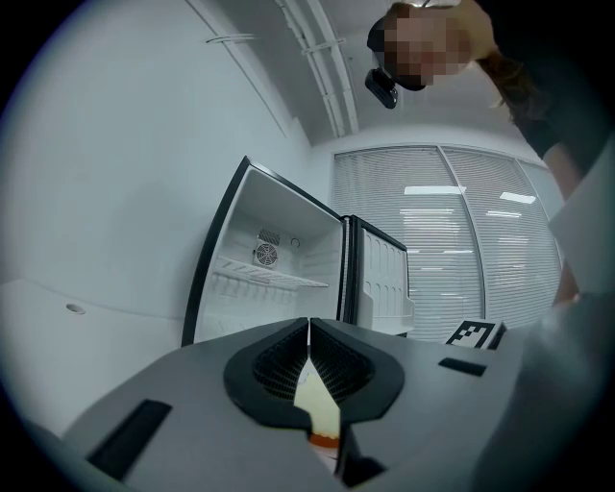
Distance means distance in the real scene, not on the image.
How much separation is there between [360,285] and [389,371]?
1.431 ft

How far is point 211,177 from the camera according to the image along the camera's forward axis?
539 mm

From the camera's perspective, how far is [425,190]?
3.175 ft

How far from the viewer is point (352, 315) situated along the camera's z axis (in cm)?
41.1

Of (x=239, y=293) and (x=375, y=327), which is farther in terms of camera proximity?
(x=239, y=293)

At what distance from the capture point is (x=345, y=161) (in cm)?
135.8

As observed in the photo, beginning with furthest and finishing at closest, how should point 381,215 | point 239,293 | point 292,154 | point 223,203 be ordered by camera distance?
point 292,154, point 381,215, point 239,293, point 223,203

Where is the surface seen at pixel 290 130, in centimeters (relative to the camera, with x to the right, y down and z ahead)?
(-15.9, -112.9, 116.9)

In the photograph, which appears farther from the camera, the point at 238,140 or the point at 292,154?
the point at 292,154

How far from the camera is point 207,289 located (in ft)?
0.774

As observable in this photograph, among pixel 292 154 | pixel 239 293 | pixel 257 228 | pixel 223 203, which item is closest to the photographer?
pixel 223 203

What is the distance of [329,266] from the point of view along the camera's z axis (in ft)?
1.709

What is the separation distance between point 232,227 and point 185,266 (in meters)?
0.231

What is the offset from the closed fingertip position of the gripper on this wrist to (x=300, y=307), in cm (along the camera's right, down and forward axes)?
(-3.6, 19.1, 44.9)

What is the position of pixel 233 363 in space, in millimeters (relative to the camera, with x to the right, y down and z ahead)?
(-31, 50, 49)

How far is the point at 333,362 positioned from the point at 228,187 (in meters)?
0.358

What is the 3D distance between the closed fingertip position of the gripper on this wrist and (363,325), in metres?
0.379

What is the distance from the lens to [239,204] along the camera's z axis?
465mm

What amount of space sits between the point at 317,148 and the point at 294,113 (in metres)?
0.473

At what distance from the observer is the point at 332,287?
1.562 ft

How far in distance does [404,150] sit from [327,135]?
3.077 ft

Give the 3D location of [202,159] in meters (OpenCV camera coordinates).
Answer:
(-0.452, -0.382, 0.489)

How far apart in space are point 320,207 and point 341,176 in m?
1.049

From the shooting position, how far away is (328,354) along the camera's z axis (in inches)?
3.21

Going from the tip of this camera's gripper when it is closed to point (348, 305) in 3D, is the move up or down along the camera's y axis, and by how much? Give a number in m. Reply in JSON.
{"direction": "down", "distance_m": 0.127}

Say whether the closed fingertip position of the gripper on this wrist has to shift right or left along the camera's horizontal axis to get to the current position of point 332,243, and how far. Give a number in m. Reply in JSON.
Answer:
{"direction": "right", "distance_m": 0.089}

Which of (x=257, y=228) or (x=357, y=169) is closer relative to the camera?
(x=257, y=228)
